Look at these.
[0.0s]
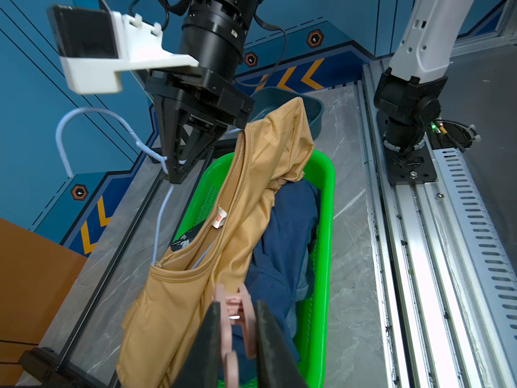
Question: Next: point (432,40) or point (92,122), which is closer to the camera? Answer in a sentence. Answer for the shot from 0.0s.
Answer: Checking point (432,40) against point (92,122), the one with less depth is point (432,40).

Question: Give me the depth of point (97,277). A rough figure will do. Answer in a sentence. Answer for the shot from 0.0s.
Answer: The camera sees point (97,277) at a depth of 53 cm.

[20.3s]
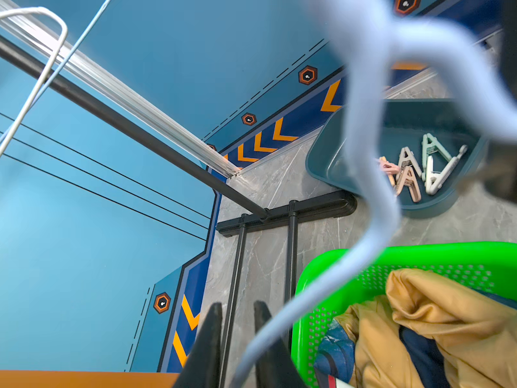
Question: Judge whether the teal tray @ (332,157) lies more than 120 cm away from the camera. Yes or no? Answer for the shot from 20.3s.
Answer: No.

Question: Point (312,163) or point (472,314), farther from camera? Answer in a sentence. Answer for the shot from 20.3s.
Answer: In terms of distance to the camera, between point (312,163) and point (472,314) the larger belongs to point (312,163).

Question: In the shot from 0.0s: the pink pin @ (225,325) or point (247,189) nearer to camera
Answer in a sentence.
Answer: Of the two, the pink pin @ (225,325) and point (247,189), the one nearest the camera is the pink pin @ (225,325).

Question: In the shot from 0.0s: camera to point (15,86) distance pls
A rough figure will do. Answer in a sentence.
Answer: Point (15,86) has a depth from the camera of 45 cm.

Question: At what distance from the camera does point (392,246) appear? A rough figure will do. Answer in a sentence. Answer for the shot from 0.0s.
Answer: The range from the camera to point (392,246) is 39 cm.

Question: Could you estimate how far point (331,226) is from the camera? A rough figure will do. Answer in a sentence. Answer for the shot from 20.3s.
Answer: Point (331,226) appears at a camera distance of 44 cm.

